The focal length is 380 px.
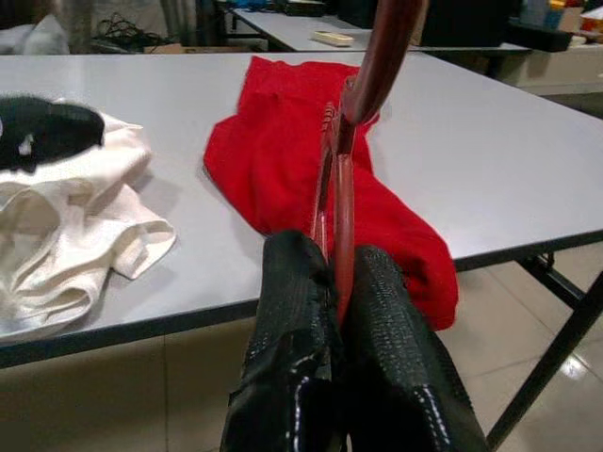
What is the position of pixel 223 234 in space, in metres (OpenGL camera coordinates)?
(-0.058, -0.007, -0.288)

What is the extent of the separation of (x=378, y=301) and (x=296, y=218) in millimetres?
201

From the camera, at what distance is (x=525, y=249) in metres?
0.306

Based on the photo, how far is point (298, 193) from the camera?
288 mm

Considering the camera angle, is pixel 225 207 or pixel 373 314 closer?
pixel 373 314

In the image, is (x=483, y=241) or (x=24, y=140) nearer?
(x=24, y=140)

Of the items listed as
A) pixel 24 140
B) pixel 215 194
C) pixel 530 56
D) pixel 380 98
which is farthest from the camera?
pixel 530 56

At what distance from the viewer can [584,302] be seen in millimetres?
590

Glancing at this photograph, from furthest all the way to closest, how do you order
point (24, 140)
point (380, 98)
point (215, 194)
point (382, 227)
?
point (215, 194) → point (382, 227) → point (24, 140) → point (380, 98)

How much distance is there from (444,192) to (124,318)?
288 mm

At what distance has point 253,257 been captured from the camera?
0.883 ft

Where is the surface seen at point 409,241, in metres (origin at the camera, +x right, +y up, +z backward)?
(0.064, -0.010, -0.229)

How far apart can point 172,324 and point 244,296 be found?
0.147 ft

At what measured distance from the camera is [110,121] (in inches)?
12.77

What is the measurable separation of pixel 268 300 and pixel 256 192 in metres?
0.236

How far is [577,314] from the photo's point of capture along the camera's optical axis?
1.975ft

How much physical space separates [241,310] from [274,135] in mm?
168

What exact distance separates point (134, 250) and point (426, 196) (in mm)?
251

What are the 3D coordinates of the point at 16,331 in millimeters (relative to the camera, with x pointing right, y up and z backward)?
(-146, -55, -197)

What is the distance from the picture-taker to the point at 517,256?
308 millimetres

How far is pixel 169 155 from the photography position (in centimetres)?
38.9

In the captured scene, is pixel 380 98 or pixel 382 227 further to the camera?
pixel 382 227

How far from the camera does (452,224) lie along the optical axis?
0.320 meters
